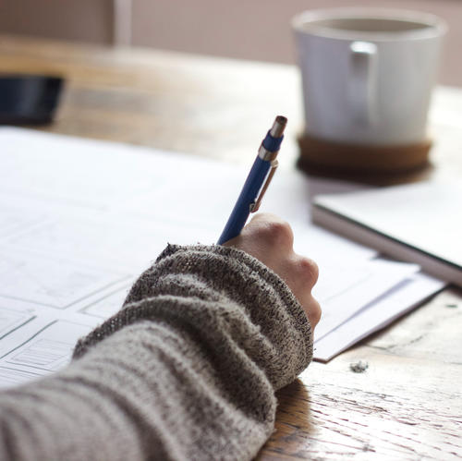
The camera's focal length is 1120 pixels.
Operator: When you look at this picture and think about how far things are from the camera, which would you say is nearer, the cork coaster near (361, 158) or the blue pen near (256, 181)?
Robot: The blue pen.
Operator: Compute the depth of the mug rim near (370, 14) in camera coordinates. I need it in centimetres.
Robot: Approximately 81.9 centimetres.
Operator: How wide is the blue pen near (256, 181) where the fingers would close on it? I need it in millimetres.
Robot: Approximately 10 millimetres.
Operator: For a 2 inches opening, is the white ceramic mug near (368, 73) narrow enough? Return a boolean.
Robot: False
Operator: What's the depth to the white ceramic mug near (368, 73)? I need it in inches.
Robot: Approximately 28.2 inches.
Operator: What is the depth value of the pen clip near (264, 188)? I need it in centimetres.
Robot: Approximately 50.5 centimetres.
